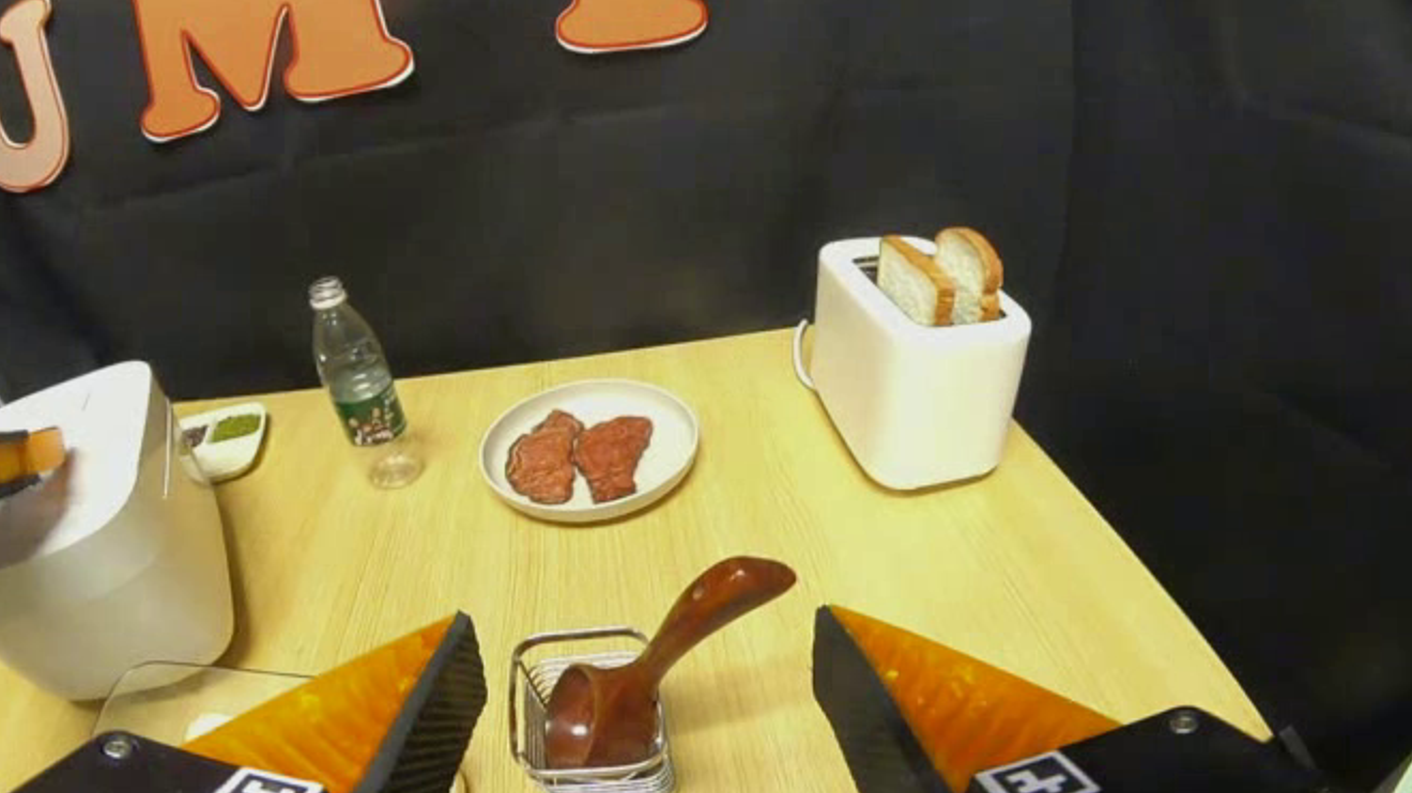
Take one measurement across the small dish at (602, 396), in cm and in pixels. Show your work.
True size ≈ 21.3 cm
Opposite edges: (484, 477), (698, 424)
Apparent size = sqrt((698 - 484)^2 + (477 - 424)^2) = 220 px
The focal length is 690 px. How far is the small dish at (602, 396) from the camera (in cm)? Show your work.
Distance from the camera = focal length * true size / apparent size = 690 * 21.3 / 220 = 66.8 cm
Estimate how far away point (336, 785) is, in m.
0.072
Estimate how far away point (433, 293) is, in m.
0.813
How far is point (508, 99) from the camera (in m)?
0.706
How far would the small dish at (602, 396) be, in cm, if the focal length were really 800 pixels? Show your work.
Distance from the camera = focal length * true size / apparent size = 800 * 21.3 / 220 = 77.5 cm
